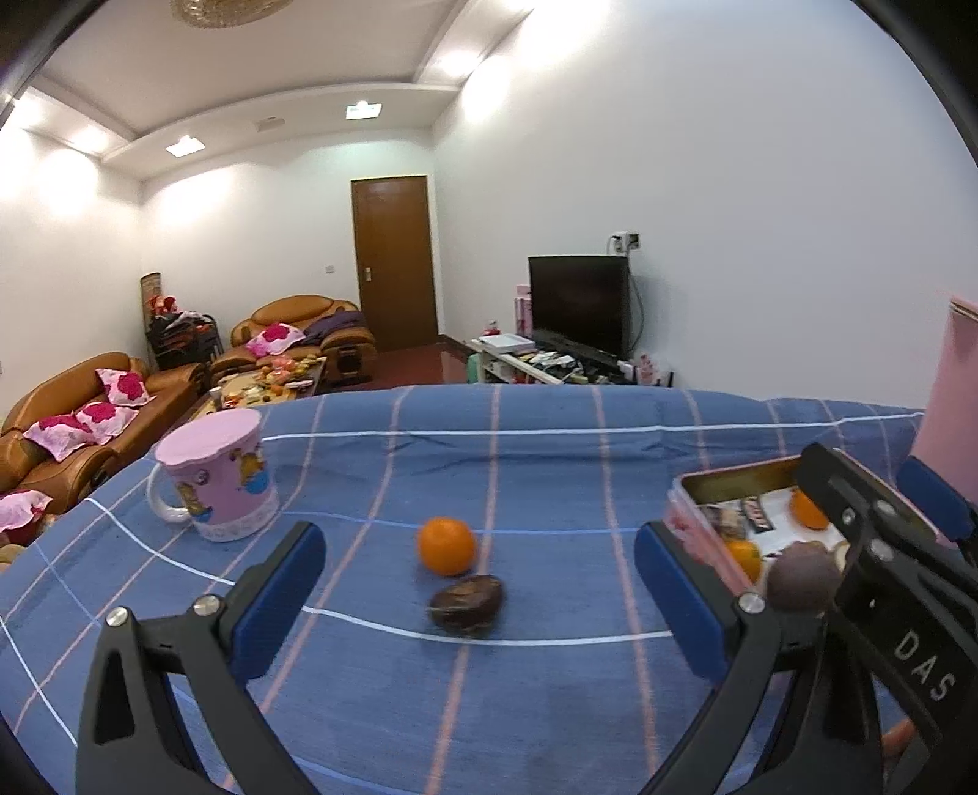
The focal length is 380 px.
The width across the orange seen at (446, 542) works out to 1.4 in.
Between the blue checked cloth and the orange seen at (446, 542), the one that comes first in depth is the blue checked cloth.
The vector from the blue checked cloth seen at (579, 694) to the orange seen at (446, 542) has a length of 4.6 in.
